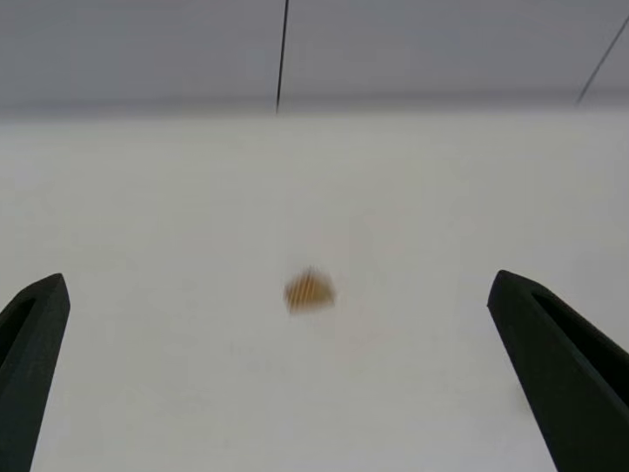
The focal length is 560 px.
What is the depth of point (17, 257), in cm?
56.3
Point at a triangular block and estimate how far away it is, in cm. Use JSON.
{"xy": [310, 290], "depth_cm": 54.6}
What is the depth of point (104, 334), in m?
0.518
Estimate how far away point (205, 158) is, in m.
0.646
